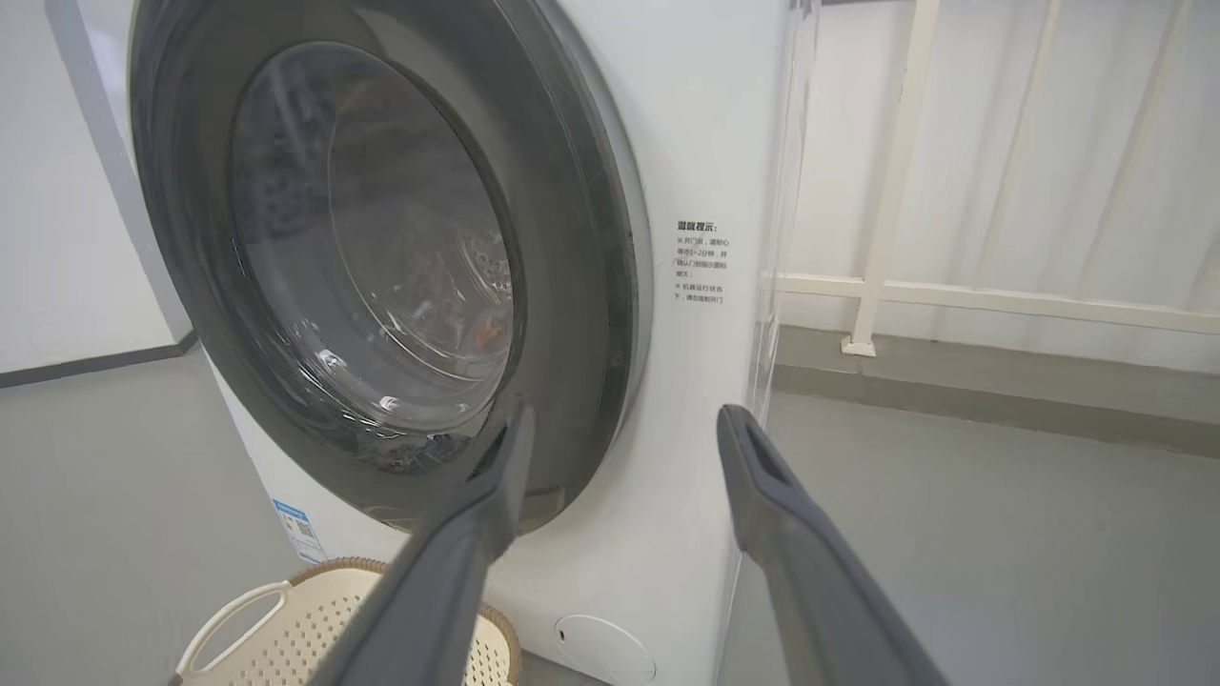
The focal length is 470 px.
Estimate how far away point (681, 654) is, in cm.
39.7
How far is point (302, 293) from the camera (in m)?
0.425
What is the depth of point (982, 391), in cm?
90.5
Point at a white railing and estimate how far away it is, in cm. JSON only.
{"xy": [870, 289], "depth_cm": 94.5}
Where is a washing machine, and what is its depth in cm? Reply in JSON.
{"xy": [536, 268], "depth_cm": 25.8}
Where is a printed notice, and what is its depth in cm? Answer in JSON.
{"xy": [701, 258], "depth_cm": 25.8}
